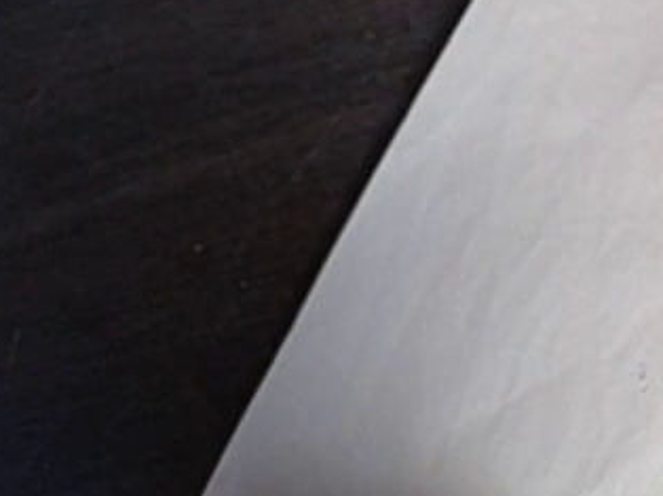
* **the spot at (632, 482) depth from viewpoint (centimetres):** 9.6
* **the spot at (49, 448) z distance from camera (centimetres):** 9.5
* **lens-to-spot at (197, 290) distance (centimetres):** 9.7
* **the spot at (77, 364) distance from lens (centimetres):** 9.6
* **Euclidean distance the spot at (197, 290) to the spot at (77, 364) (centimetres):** 2.1
